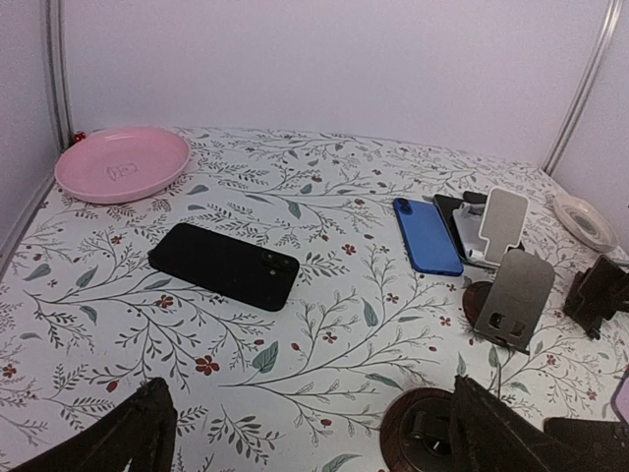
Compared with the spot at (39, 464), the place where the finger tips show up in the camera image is higher.
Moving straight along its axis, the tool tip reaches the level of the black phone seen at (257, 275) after 0.208 meters.
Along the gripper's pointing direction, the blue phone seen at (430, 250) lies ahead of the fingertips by 0.291 meters.
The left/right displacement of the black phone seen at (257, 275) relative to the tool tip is 0.054 meters left.
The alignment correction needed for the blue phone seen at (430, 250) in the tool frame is 0.148 meters right and 0.106 meters down.
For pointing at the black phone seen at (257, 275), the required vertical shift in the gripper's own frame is down.
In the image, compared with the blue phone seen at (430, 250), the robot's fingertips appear lower.
